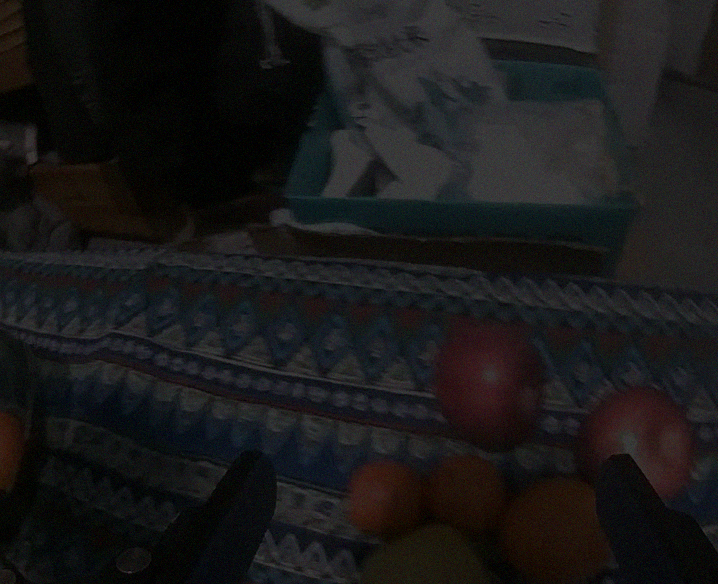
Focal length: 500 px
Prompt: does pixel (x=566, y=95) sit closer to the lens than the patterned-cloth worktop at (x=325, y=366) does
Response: nope

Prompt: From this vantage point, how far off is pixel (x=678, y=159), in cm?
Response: around 98.5 cm

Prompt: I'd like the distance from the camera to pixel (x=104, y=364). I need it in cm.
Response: around 36.0 cm

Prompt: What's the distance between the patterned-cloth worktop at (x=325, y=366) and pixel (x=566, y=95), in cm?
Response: around 48.4 cm

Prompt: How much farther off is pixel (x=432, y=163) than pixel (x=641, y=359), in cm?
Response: around 20.8 cm

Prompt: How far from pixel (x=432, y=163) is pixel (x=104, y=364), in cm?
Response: around 37.0 cm

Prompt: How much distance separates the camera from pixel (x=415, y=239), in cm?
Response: around 49.3 cm

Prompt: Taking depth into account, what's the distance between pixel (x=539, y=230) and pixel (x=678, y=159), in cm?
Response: around 81.5 cm

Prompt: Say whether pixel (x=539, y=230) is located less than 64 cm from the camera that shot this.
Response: yep

